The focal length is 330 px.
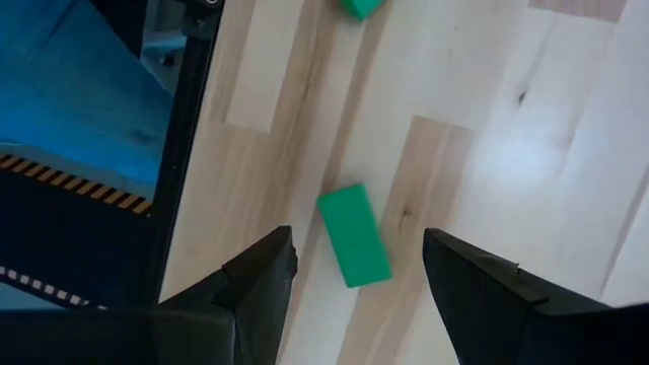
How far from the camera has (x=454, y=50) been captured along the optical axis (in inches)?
7.65

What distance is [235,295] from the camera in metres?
0.063

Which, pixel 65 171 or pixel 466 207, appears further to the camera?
pixel 65 171

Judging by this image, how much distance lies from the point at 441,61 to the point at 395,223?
102 mm

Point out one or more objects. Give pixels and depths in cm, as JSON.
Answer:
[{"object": "green rectangular block", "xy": [354, 235], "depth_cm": 20.0}]

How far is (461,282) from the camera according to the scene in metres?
0.081

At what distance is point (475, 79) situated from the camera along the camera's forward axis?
0.193 meters

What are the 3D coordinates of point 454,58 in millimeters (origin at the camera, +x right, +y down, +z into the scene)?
(75, -75, 195)

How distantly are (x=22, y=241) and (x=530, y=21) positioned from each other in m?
1.820

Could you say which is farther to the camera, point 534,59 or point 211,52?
point 211,52

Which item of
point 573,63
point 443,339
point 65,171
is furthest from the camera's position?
point 65,171

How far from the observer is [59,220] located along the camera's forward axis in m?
1.301

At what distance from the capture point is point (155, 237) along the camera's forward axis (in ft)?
0.803

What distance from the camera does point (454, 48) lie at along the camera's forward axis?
194mm

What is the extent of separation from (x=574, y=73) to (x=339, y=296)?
0.192m

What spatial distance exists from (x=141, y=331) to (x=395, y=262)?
0.620 ft

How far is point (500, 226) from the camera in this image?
19.6cm

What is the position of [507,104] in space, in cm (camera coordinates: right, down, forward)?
(10.4, -4.7, 19.1)
